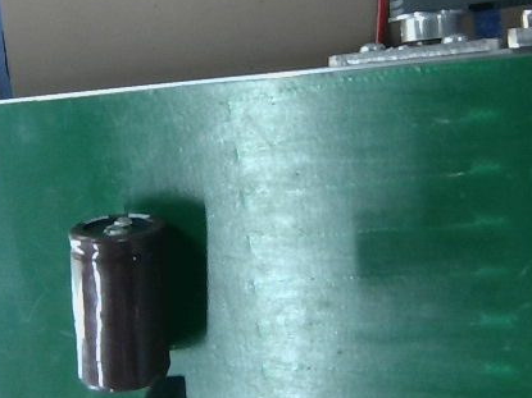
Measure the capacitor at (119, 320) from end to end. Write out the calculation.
Actual size ≈ 5.8 cm
Opposite edges: (116, 215), (122, 391)
Size in pixels = sqrt((122 - 116)^2 + (391 - 215)^2) = 176 px
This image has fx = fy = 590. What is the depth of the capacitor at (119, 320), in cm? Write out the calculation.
Distance from the camera = focal length * actual size / size in pixels = 590 * 5.8 / 176 = 19.4 cm
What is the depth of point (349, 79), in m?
0.17
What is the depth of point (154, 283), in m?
0.20
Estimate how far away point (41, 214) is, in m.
0.22
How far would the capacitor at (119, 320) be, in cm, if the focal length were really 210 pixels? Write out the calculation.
Distance from the camera = focal length * actual size / size in pixels = 210 * 5.8 / 176 = 6.9 cm
